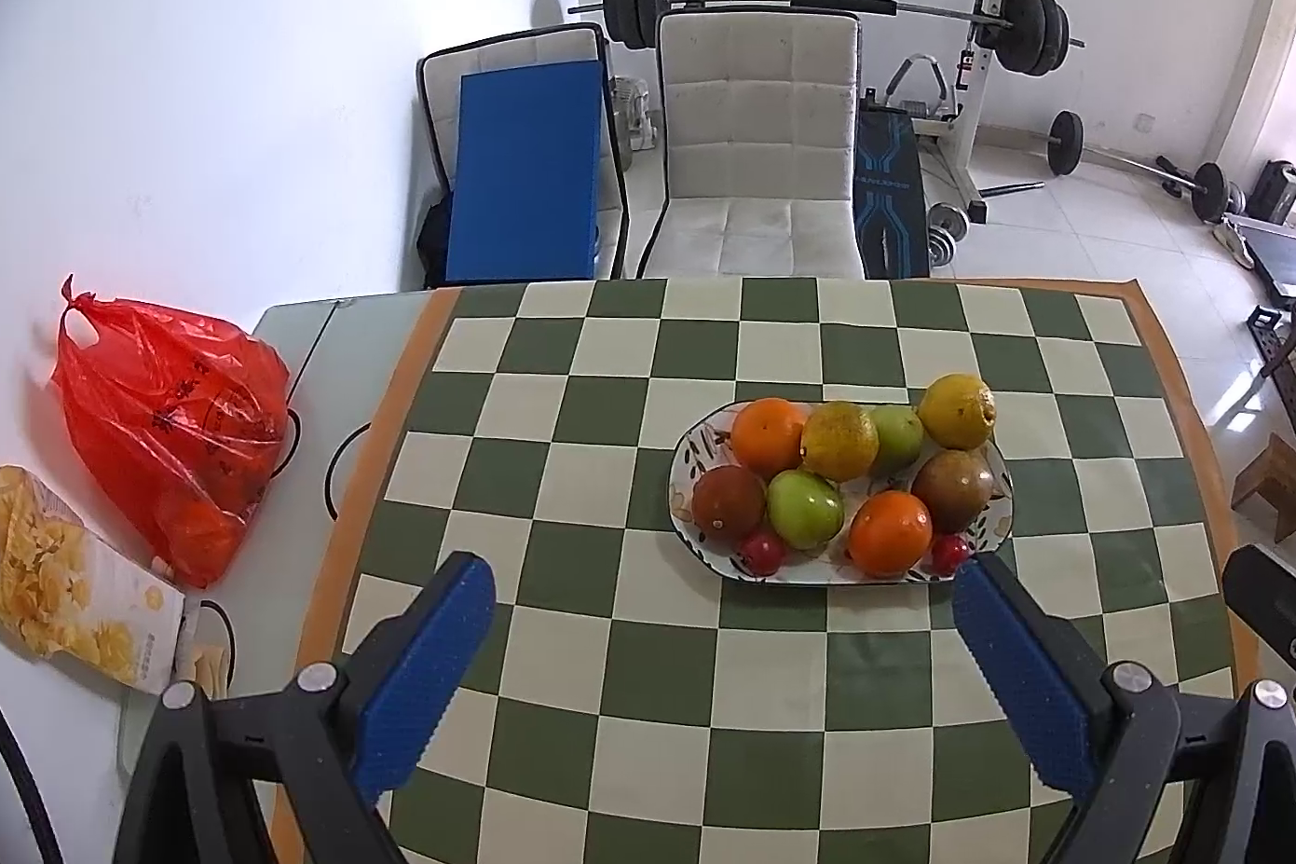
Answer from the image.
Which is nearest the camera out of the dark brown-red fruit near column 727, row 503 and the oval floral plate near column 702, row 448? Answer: The dark brown-red fruit
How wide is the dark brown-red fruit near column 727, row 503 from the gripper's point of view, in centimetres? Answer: 5.1 cm
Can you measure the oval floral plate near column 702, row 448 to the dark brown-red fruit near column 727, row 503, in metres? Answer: 0.079 m
